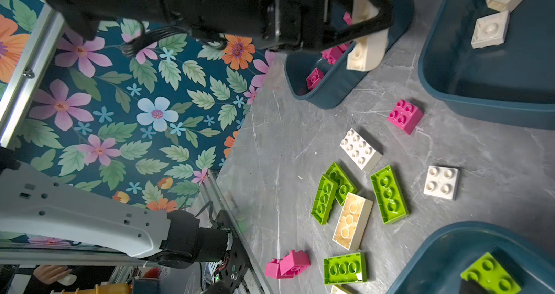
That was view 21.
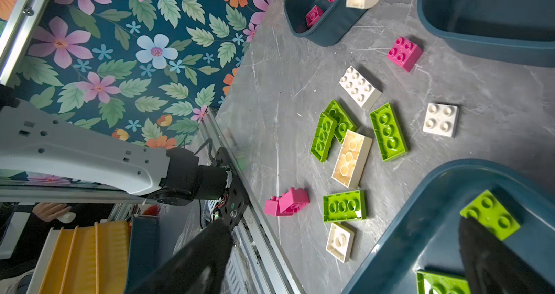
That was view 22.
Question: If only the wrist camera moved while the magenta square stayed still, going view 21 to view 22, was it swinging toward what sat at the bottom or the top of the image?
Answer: the bottom

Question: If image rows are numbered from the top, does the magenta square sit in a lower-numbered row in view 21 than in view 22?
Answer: no

